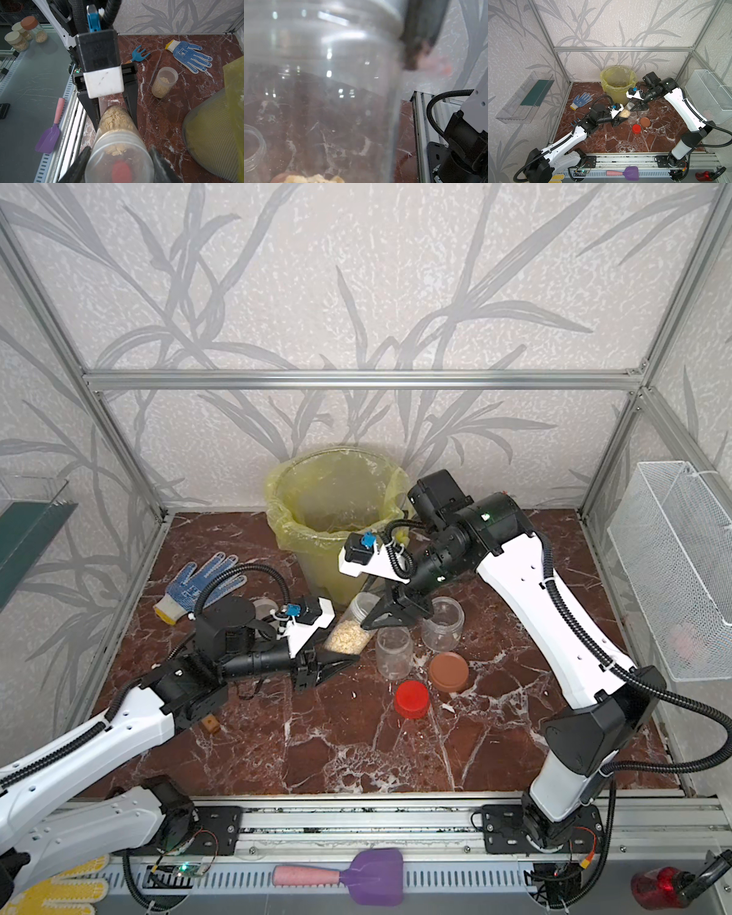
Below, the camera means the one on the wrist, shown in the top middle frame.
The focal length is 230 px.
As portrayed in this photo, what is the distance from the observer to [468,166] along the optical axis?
429 millimetres

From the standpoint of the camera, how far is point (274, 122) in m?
0.061

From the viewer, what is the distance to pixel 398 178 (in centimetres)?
46.3

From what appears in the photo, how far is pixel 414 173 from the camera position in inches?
19.15

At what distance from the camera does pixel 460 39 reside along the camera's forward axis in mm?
686

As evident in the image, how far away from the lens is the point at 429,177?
481 millimetres

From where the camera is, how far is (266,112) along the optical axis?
6.0 centimetres

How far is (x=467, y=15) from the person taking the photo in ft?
2.159

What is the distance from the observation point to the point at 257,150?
60 millimetres
